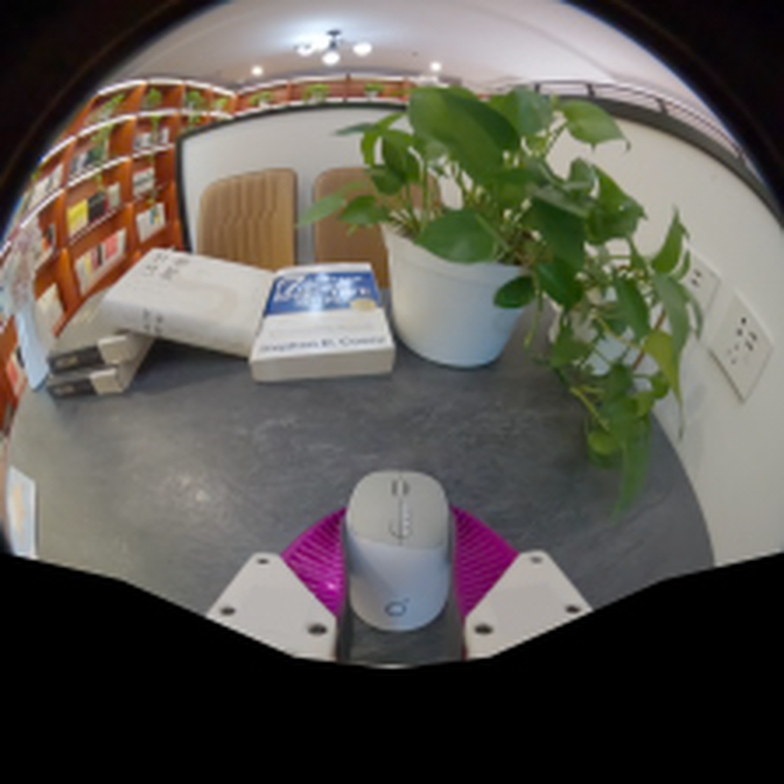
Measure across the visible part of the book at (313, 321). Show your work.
Physical size ≈ 12.8 cm
Edges: (264, 325), (383, 316)
Size in the image = √((383 − 264)² + (325 − 316)²) = 119 px
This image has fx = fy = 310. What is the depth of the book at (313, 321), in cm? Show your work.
Distance from the camera = focal length × physical size ÷ size in the image = 310 × 12.8 ÷ 119 = 33.3 cm
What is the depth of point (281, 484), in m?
0.21
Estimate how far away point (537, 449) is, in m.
0.25
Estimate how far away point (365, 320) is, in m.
0.32
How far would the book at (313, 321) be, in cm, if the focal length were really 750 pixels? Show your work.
Distance from the camera = focal length × physical size ÷ size in the image = 750 × 12.8 ÷ 119 = 80.7 cm
